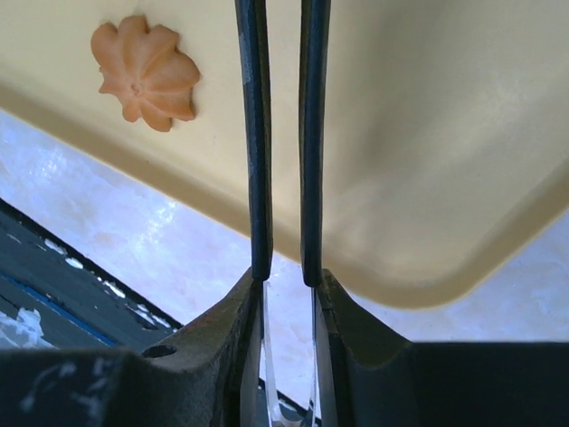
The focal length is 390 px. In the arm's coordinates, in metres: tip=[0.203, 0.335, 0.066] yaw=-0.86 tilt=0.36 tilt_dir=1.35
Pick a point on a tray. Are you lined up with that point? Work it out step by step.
Tray: at (497, 99)
Going straight down, the gripper lands at: (313, 214)
Offset right in the picture ≈ 0.066 m
Offset up in the picture ≈ 0.060 m
Picture right, in the arm's axes = (cos(yaw), sin(yaw)) = (cos(-0.86), sin(-0.86)) = (0.652, -0.758)
Picture up, in the arm's axes = (-sin(yaw), cos(yaw)) = (0.758, 0.652)
Move = offset right * picture right + offset up * picture up = 0.066 * (0.652, -0.758) + 0.060 * (0.758, 0.652) = (0.089, -0.011) m
Target = tip + move = (0.203, 0.335) + (0.089, -0.011) = (0.292, 0.324) m
Length of the move = sqrt(0.089^2 + (-0.011)^2) = 0.090 m
Lined up (within 0.02 m)? 0.090 >= 0.02, so no
